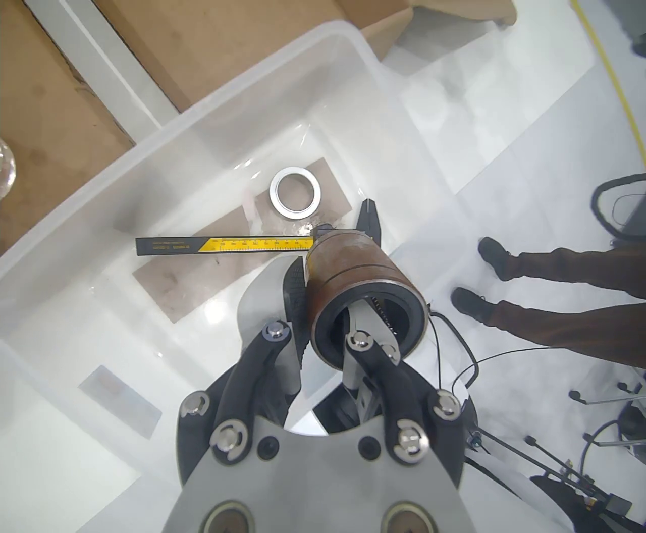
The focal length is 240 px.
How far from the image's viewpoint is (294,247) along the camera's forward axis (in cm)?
24.3

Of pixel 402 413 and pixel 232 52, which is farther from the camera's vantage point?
pixel 232 52

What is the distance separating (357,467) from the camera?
0.055m

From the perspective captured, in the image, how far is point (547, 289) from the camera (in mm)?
1332

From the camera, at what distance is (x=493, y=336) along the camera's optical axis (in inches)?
48.99

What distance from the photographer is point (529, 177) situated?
49.88 inches

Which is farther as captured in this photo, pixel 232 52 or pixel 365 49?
pixel 232 52

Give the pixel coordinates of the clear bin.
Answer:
(201,118)

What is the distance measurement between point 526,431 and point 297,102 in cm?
212.3

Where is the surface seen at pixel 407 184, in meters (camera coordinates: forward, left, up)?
(0.207, -0.078, 0.079)

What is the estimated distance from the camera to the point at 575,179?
1.362 metres

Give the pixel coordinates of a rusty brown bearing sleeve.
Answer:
(361,286)

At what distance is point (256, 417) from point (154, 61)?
29.9cm

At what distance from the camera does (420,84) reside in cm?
26.8

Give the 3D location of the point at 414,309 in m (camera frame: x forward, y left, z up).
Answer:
(0.111, -0.045, -0.015)

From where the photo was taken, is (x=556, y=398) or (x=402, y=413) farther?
(x=556, y=398)

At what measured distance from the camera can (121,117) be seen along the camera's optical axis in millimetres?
201

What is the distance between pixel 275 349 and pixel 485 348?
150.7 cm

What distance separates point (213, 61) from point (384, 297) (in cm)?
26.7

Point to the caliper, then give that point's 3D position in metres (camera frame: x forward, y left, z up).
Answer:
(228, 246), at (0.227, 0.083, 0.028)
